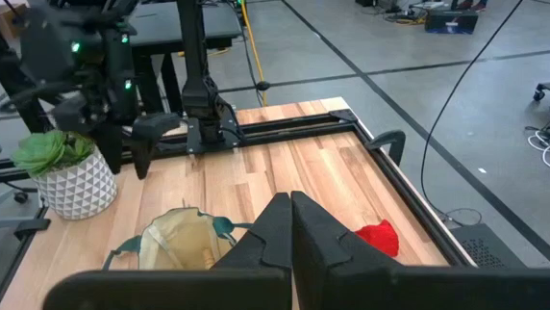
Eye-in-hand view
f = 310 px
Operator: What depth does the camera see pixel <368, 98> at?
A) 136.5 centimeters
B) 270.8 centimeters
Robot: B)
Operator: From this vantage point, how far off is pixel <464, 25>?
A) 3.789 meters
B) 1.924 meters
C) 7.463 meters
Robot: A)
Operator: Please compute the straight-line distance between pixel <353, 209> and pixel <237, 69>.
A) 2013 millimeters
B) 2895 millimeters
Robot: B)
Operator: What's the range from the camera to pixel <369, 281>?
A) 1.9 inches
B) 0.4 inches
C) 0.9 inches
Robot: A)
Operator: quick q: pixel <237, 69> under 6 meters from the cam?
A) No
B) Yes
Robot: B)
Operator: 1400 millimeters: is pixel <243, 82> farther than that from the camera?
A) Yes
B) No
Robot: A)
